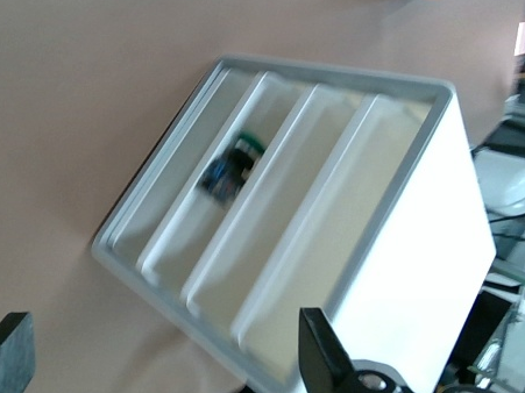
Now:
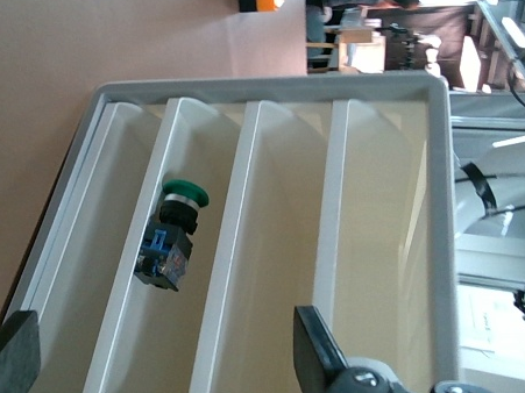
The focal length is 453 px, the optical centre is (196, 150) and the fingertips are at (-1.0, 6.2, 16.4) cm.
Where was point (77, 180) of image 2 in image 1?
[185, 123]
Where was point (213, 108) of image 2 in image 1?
[287, 84]
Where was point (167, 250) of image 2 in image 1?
[220, 175]
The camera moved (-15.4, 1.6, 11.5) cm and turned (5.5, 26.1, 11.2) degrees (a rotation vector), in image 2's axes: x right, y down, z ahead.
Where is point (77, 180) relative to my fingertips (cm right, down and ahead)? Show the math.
Same point in image 1: (185, 123)
Lens distortion: small
With the camera's turn undone = (185, 123) rotated by (-5.5, -26.1, -11.2) degrees = (-40, 192)
Parallax in x = -40 - 77 = -117 px
Pixels from centre = -40 - 196 = -236 px
Depth = (focal length * move right - pixels from centre * move ahead) / parallax = (453 * (-15.4) - (-236) * 11.5) / (-117) = (-6976.2 - (-2714)) / (-117) = -4262.2 / (-117) = 36.4 cm
Right of the camera = (x - centre x) * depth / focal length = (77 - 196) * 36.4 / 453 = -9.6 cm
Down from the camera = (y - centre y) * depth / focal length = (180 - 150) * 36.4 / 453 = 2.4 cm
Offset = (right, down, depth) - fingertips = (-9.6, 2.4, 36.4) - (-1.0, 6.2, 16.4) = (-8.6, -3.8, 20.0) cm
If I closed now, would that point be between the fingertips? no
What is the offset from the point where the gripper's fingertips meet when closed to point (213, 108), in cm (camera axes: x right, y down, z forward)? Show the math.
Same point in image 1: (287, 84)
Lens distortion: small
With the camera's turn undone = (287, 84) rotated by (-5.5, -26.1, -11.2) degrees = (68, 132)
Parallax in x = 68 - 213 = -145 px
Pixels from centre = 68 - 196 = -128 px
Depth = (focal length * move right - pixels from centre * move ahead) / parallax = (453 * (-15.4) - (-128) * 11.5) / (-145) = (-6976.2 - (-1472)) / (-145) = -5504.2 / (-145) = 38.0 cm
Right of the camera = (x - centre x) * depth / focal length = (213 - 196) * 38.0 / 453 = 1.4 cm
Down from the camera = (y - centre y) * depth / focal length = (108 - 150) * 38.0 / 453 = -3.5 cm
Offset = (right, down, depth) - fingertips = (1.4, -3.5, 38.0) - (-1.0, 6.2, 16.4) = (2.4, -9.7, 21.6) cm
If I closed now, would that point be between the fingertips? no
